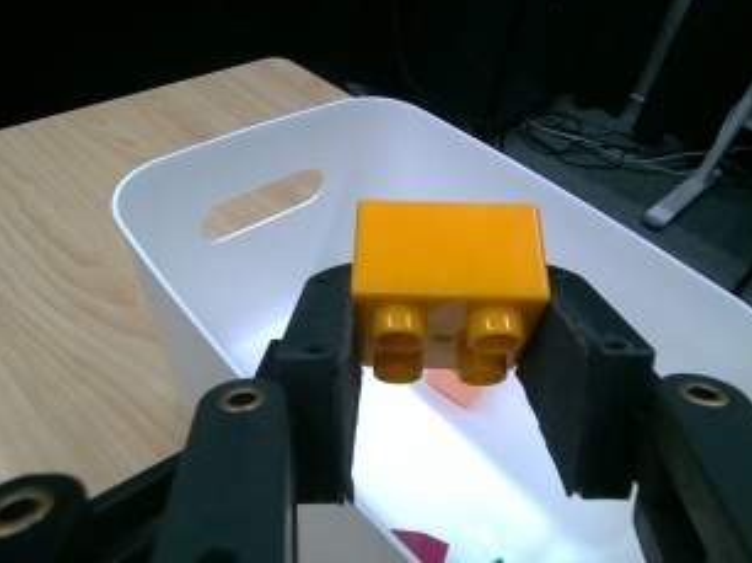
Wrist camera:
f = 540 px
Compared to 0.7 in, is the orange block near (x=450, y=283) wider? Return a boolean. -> true
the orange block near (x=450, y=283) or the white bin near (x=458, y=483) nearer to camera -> the orange block
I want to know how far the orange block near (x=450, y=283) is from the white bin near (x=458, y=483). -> around 9.8 in
